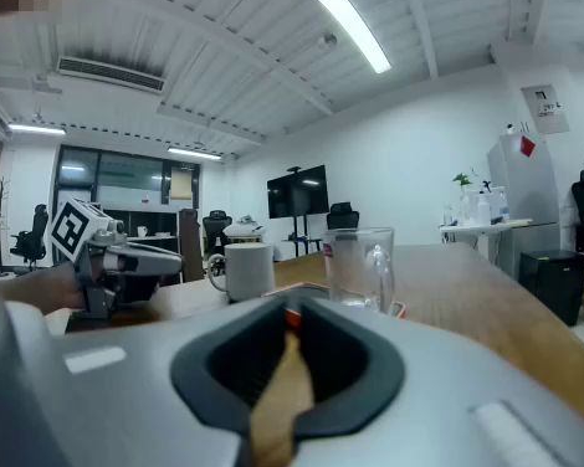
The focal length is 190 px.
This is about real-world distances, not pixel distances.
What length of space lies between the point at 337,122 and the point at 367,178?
45.57 inches

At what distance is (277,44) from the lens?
62.50 inches

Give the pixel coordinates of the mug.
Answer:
(247, 270)

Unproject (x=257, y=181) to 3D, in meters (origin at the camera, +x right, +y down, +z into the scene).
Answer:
(-0.792, -1.179, 4.160)

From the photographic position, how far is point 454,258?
0.429 meters

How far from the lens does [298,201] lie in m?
2.916

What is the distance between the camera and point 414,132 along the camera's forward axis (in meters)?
2.011

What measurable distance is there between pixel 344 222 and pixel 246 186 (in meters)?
2.838

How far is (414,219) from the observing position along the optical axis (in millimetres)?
2150

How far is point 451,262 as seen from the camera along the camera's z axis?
0.395m

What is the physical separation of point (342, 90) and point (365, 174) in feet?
4.781

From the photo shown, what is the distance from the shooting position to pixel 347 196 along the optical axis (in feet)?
9.079

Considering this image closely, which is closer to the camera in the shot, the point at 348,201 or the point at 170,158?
the point at 348,201

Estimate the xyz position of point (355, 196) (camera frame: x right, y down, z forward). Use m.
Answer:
(0.960, -0.536, 2.680)

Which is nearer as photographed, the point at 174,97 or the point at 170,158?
the point at 174,97

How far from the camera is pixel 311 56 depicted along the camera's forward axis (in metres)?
1.794

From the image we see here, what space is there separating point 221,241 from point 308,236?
1430 millimetres

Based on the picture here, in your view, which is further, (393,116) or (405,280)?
(393,116)

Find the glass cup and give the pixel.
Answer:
[362,267]
